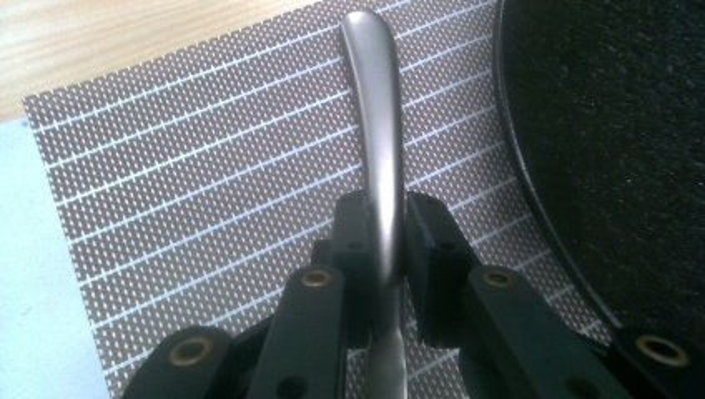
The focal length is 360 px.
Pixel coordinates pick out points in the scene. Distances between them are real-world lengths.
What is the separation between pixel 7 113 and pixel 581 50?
0.624 ft

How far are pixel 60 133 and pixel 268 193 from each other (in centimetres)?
6.7

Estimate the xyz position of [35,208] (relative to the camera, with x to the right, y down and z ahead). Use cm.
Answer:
(-9.3, 0.3, 10.5)

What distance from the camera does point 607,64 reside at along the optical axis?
11.8 centimetres

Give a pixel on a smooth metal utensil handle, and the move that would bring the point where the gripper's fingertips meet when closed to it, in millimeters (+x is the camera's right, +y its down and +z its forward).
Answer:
(378, 125), offset (-2, -29, -10)

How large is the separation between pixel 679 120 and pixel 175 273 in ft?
0.54

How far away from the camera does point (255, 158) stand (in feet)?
0.37

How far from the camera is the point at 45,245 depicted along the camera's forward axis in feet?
0.34

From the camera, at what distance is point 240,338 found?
6.6cm

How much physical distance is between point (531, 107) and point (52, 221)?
14.2cm

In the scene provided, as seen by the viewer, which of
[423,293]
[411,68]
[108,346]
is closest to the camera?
[423,293]

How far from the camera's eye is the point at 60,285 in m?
0.10

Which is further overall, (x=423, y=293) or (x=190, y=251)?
(x=190, y=251)

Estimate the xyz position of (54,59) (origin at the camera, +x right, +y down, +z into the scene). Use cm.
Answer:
(-11.1, -5.2, 13.3)

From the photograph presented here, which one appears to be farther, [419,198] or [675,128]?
[675,128]

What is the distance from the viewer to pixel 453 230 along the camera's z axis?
80mm

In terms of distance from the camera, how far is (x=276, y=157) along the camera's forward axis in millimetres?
114

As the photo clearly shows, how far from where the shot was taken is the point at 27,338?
0.10 m
